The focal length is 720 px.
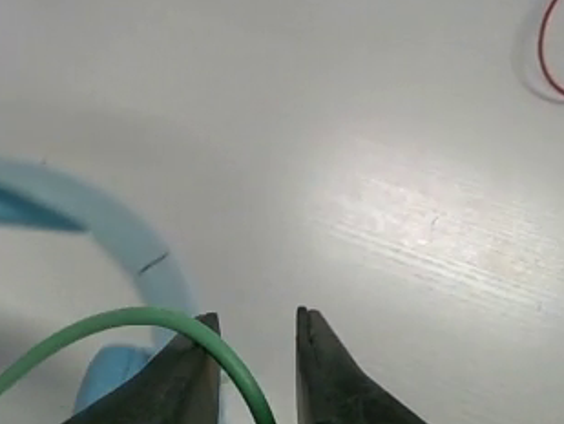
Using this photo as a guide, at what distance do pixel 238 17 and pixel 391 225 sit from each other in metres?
0.172

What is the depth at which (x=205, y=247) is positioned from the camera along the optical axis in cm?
44.7

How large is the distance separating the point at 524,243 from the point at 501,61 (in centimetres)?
12.4

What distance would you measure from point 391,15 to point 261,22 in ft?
0.286

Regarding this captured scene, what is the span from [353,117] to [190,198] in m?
0.117

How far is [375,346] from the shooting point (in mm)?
434

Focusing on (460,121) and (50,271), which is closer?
(50,271)

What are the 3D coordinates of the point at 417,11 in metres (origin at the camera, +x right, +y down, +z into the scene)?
(0.091, -0.135, 0.490)

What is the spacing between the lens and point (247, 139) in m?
0.465

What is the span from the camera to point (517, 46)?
486 mm

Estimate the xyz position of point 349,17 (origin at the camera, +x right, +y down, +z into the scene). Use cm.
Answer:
(4.5, -13.0, 48.8)

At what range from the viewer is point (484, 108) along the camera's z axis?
0.474 m

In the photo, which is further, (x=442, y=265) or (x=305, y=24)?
(x=305, y=24)

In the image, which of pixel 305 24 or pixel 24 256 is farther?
pixel 305 24

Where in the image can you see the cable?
(57,340)

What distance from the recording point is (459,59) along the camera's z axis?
48.3 cm

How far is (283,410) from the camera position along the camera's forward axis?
0.422 m

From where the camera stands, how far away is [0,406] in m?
0.420
